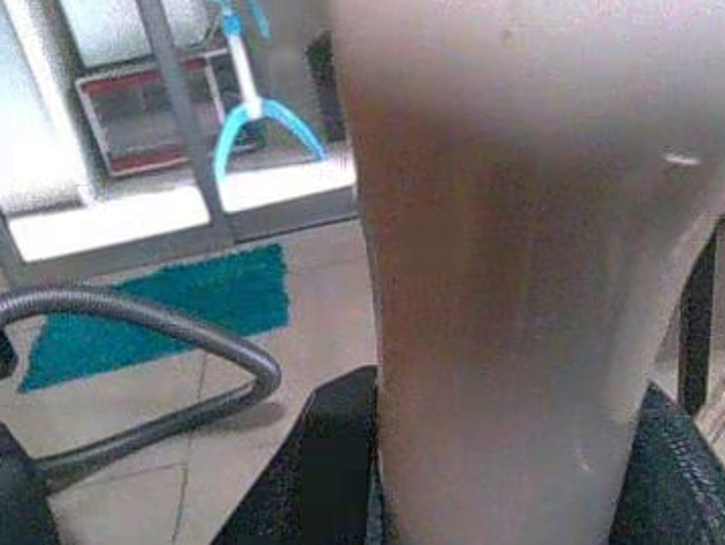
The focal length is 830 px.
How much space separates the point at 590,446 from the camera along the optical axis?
0.198 feet

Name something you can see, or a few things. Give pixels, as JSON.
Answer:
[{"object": "broom handle", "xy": [551, 227]}]

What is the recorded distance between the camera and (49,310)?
93.7 centimetres

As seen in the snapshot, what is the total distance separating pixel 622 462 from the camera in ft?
0.21

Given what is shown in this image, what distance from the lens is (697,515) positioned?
0.206ft

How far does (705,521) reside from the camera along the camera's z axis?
0.06m

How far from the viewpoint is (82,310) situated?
95.5 centimetres

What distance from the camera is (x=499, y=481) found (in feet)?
0.20

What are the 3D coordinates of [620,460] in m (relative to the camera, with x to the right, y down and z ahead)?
(0.021, 0.015, 0.064)

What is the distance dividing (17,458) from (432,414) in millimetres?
967

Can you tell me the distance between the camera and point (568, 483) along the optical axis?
0.06 m

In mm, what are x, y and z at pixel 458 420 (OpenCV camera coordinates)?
(7, 11, 59)
